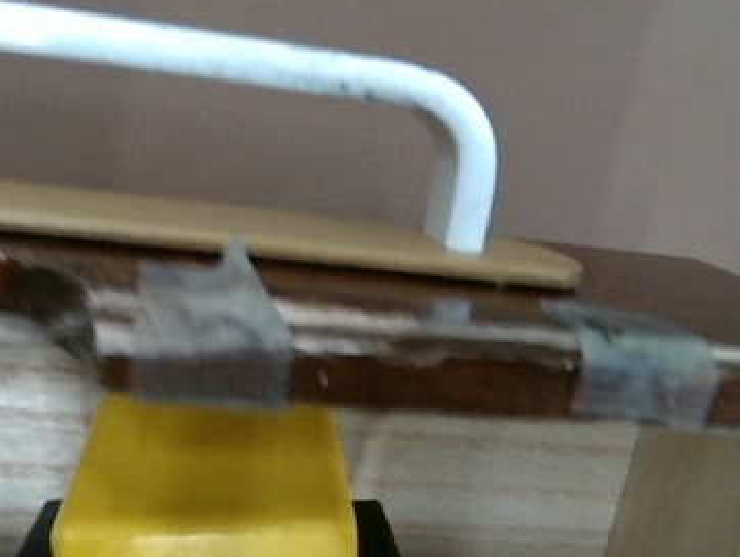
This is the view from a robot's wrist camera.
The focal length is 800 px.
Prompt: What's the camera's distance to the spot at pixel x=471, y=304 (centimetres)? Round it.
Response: The depth is 12 centimetres.

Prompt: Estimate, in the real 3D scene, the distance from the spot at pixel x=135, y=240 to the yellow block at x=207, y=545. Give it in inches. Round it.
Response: I'd say 2 inches.

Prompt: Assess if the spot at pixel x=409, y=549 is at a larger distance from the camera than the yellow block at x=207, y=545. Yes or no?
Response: yes

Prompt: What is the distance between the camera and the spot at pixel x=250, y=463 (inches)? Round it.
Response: Roughly 5 inches.

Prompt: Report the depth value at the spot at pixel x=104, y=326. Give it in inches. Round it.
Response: Approximately 4 inches.

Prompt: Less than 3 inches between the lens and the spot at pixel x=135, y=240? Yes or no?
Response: no

